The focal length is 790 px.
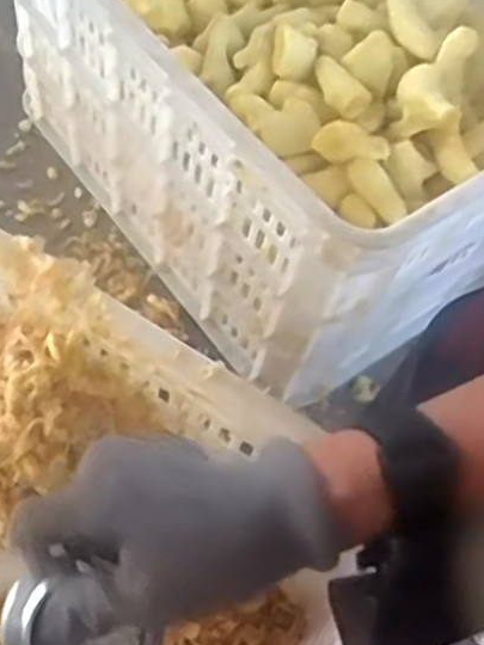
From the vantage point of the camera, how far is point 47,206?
2.870 ft

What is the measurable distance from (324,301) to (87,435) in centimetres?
21.8

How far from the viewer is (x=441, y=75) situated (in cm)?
73.4

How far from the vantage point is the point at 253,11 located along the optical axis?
828 millimetres

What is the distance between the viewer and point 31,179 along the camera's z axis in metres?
0.897

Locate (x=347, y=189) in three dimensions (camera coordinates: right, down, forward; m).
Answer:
(0.086, -0.112, 0.713)

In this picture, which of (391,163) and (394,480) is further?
(391,163)

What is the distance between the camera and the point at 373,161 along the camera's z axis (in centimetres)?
71.3

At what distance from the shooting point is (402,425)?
1.003 feet

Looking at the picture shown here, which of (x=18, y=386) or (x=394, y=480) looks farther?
(x=18, y=386)

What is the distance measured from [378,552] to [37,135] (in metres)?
0.758

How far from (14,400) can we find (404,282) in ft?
1.271

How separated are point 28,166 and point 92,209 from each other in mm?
100

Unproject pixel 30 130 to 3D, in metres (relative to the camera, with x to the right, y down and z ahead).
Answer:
(-0.251, -0.223, 0.921)

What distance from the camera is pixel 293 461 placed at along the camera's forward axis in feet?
0.961

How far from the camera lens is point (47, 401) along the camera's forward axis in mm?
502

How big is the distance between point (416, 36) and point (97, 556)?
2.025ft

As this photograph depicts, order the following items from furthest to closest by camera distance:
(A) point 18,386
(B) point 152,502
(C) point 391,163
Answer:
(C) point 391,163
(A) point 18,386
(B) point 152,502

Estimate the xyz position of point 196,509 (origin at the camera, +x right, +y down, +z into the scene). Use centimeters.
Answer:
(-1.7, 6.7, 27.6)

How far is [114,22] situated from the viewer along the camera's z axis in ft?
2.097

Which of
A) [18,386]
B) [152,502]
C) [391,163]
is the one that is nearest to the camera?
[152,502]

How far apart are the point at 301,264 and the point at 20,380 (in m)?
0.229
